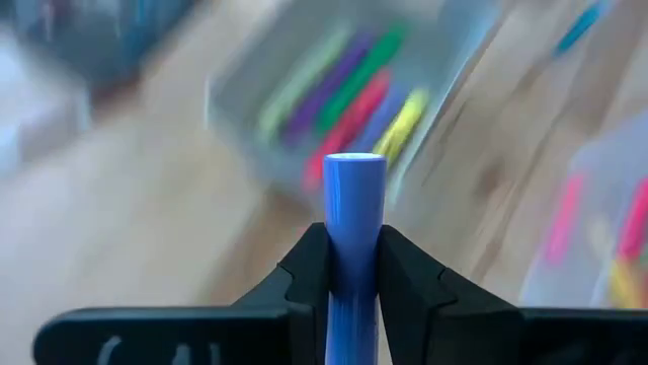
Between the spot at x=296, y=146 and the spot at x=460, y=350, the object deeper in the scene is the spot at x=296, y=146.
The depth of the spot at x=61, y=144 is 27.2 centimetres.
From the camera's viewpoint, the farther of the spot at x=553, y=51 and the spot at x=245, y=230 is the spot at x=553, y=51.
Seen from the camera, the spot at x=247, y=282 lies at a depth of 25.2 centimetres.
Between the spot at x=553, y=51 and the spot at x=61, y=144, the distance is 46.5 centimetres.
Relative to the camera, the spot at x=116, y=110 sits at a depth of 28.3 centimetres.
